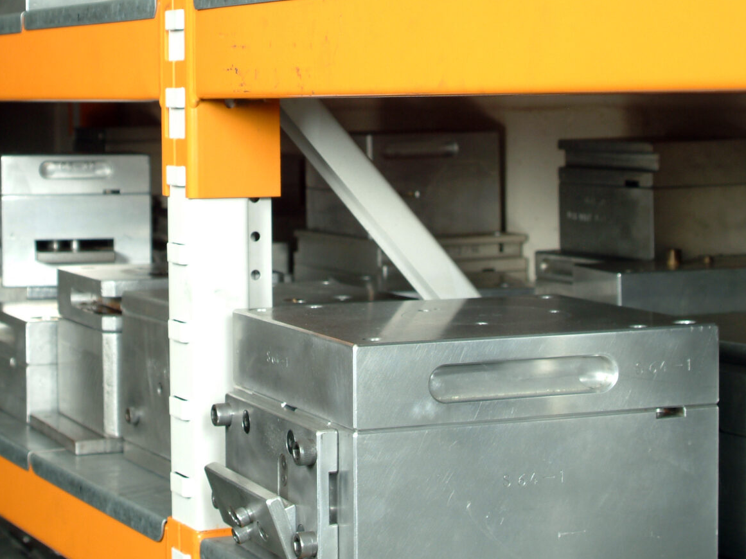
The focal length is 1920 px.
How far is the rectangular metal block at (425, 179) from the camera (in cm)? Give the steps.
Endpoints: (305, 185), (501, 183)
Actual size: about 19.3 cm
Size in the image = sqrt((501 - 305)^2 + (185 - 183)^2) = 196 px
Depth = focal length * actual size / size in the image = 1920 * 19.3 / 196 = 189.1 cm
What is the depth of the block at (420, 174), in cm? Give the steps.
Endpoints: (305, 185), (501, 181)
Actual size: about 19.3 cm
Size in the image = sqrt((501 - 305)^2 + (185 - 181)^2) = 196 px
Depth = focal length * actual size / size in the image = 1920 * 19.3 / 196 = 189.1 cm
